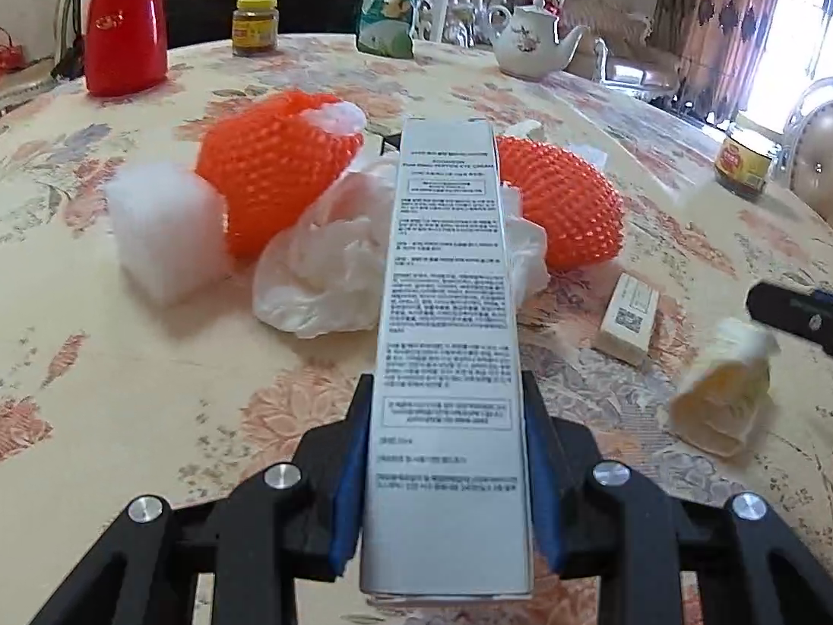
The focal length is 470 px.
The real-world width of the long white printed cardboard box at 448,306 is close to 0.033 m.
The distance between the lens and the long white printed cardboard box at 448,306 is 0.115 m.
